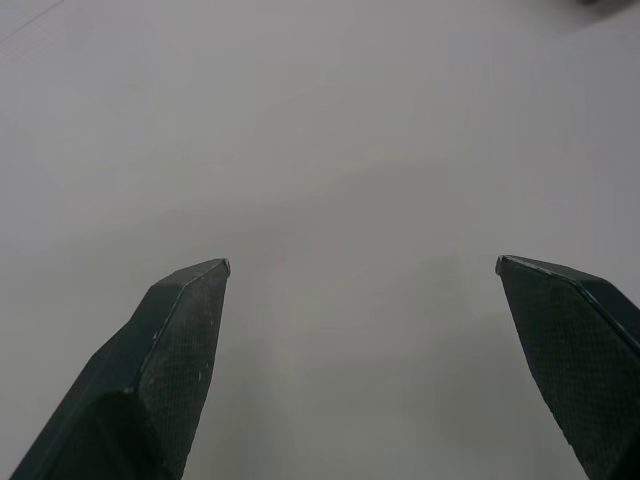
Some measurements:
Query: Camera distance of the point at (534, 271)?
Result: About 84 millimeters.
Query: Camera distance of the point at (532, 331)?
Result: About 86 millimeters.
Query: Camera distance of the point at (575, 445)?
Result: About 69 millimeters.
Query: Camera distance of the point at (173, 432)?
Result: About 65 millimeters.
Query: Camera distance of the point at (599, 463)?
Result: About 64 millimeters.
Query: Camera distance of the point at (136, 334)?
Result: About 62 millimeters.
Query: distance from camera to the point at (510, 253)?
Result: Somewhere near 106 millimeters.
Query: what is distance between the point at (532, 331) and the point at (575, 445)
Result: I get 24 millimeters.
